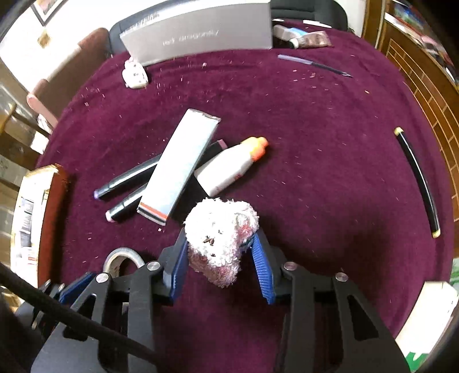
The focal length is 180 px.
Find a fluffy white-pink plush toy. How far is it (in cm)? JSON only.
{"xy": [219, 238], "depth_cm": 9.9}
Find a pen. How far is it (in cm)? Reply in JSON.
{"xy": [315, 64], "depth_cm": 20.0}
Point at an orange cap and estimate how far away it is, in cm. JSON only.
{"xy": [255, 147], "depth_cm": 14.8}
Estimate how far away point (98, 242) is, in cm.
16.7
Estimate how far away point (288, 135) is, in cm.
16.7
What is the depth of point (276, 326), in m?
0.108
